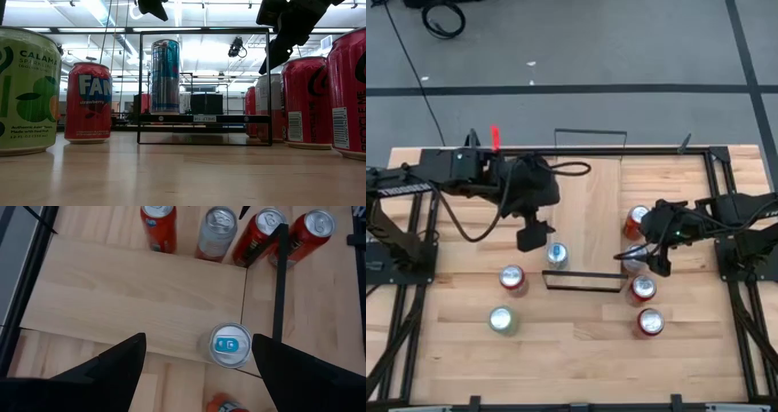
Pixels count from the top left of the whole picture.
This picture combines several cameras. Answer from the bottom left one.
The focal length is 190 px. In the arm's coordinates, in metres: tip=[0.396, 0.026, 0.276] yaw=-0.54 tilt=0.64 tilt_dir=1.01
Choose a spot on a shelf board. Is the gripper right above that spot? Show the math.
Shelf board: at (131, 292)
Going straight down, the gripper lands at: (188, 359)
Gap right in the image ≈ -0.109 m
Gap up in the image ≈ 0.126 m
Image right, in the arm's axes = (cos(yaw), sin(yaw)) = (cos(-0.54), sin(-0.54)) = (0.858, -0.514)
Image up, in the arm's axes = (-sin(yaw), cos(yaw)) = (0.514, 0.858)
Move = gap right * image right + gap up * image up = -0.109 * (0.858, -0.514) + 0.126 * (0.514, 0.858) = (-0.029, 0.164) m
Goal = tip + move = (0.396, 0.026) + (-0.029, 0.164) = (0.367, 0.190) m
Length of the move = sqrt((-0.029)^2 + 0.164^2) = 0.167 m
Lined up (within 0.02 m)? 0.167 >= 0.02, so no
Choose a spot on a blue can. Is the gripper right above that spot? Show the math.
Blue can: at (230, 345)
Going straight down, the gripper lands at: (188, 359)
Gap right in the image ≈ 0.042 m
Gap up in the image ≈ 0.009 m
Image right, in the arm's axes = (cos(yaw), sin(yaw)) = (cos(-0.54), sin(-0.54)) = (0.858, -0.514)
Image up, in the arm's axes = (-sin(yaw), cos(yaw)) = (0.514, 0.858)
Move = gap right * image right + gap up * image up = 0.042 * (0.858, -0.514) + 0.009 * (0.514, 0.858) = (0.041, -0.014) m
Goal = tip + move = (0.396, 0.026) + (0.041, -0.014) = (0.437, 0.012) m
Length of the move = sqrt(0.041^2 + (-0.014)^2) = 0.043 m
Lined up (within 0.02 m)? 0.043 >= 0.02, so no
